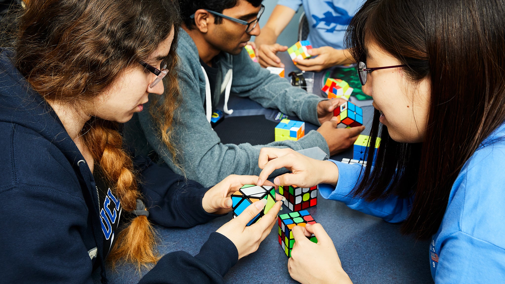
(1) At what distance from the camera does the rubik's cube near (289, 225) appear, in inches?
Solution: Around 26.9 inches.
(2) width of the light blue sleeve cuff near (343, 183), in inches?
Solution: It's about 3.4 inches across.
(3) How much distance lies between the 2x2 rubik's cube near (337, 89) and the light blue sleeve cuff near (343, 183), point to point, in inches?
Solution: My estimate is 16.7 inches.
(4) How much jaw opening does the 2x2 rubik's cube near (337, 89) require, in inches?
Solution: About 2.0 inches.
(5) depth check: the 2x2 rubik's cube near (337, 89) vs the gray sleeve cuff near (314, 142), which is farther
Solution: The 2x2 rubik's cube is farther.
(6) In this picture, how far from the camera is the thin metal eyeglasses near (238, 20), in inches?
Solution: That's 38.7 inches.
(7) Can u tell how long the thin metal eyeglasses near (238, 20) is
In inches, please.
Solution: Roughly 6.4 inches at its longest.
